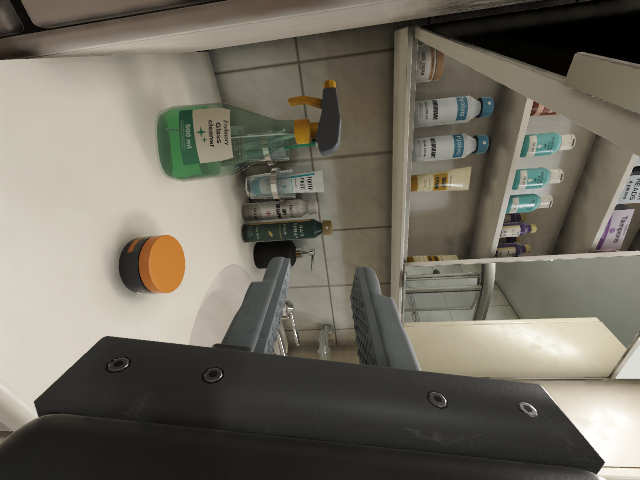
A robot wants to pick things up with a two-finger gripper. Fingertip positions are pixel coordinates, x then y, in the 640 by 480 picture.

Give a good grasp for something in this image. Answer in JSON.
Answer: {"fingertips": [[144, 229], [146, 301]]}

